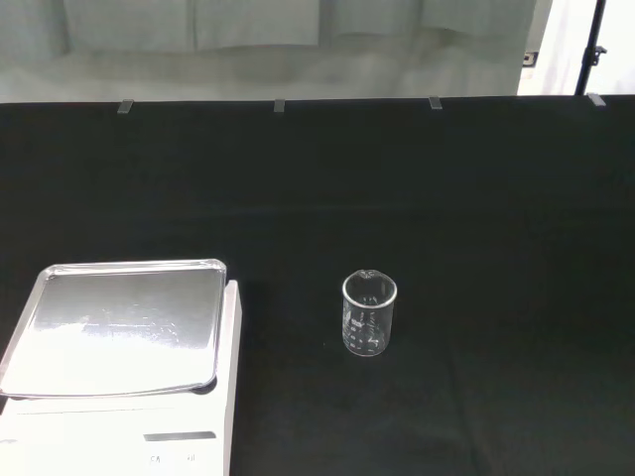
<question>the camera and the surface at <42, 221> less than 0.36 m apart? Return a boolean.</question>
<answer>false</answer>
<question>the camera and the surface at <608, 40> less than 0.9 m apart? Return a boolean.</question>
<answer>false</answer>
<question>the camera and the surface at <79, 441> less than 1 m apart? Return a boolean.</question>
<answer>true</answer>
